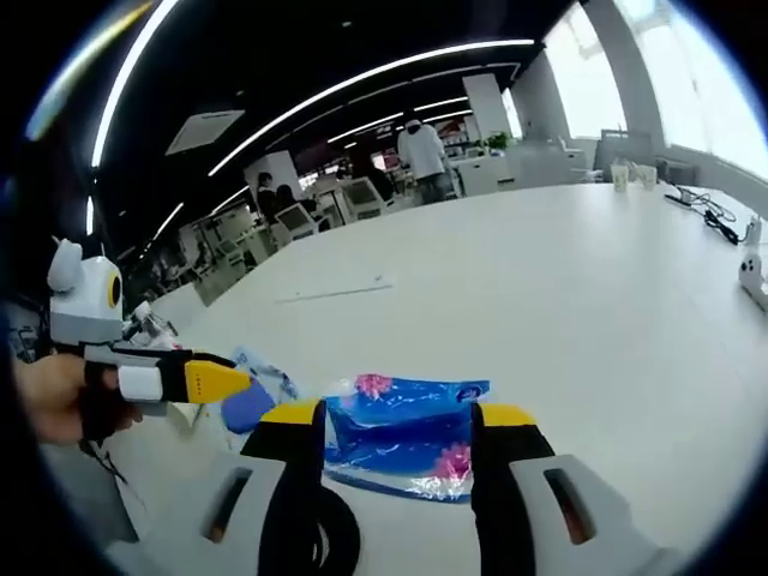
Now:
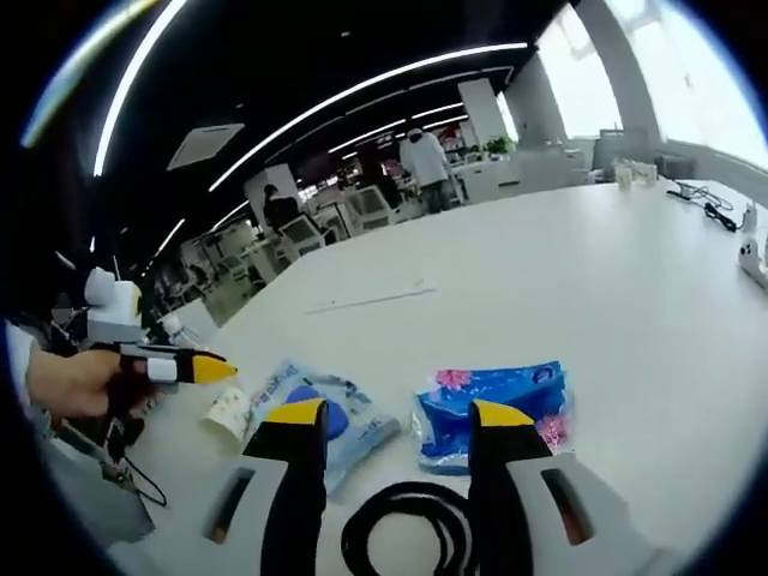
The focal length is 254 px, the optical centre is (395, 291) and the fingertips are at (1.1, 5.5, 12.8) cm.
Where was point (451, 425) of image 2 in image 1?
[357, 434]
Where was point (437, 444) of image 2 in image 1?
[340, 450]
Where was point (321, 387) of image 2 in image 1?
[264, 378]
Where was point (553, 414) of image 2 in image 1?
[463, 442]
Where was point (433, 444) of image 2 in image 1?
[336, 450]
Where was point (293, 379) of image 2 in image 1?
[242, 368]
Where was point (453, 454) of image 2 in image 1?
[347, 463]
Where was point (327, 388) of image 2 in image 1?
[269, 380]
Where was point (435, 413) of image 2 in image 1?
[339, 420]
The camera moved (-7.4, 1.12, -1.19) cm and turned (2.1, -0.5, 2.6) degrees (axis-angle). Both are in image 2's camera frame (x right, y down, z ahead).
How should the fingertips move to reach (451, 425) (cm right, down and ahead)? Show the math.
In image 1: (357, 434)
Lens distortion: too large to triangulate
Estimated depth: about 19.0 cm
Right of the camera: about 4.8 cm
Down from the camera: about 11.3 cm
From the fingertips = (right, down, depth) - fingertips = (4.8, 11.3, 19.0) - (1.1, 5.5, 12.8) = (3.7, 5.8, 6.2) cm
Is that point where the fingertips would close? no
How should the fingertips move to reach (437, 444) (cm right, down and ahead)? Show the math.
In image 1: (340, 450)
Lens distortion: too large to triangulate
Estimated depth: about 18.4 cm
Right of the camera: about 3.5 cm
Down from the camera: about 12.9 cm
From the fingertips = (right, down, depth) - fingertips = (3.5, 12.9, 18.4) - (1.1, 5.5, 12.8) = (2.4, 7.4, 5.6) cm
Is that point where the fingertips would close? no
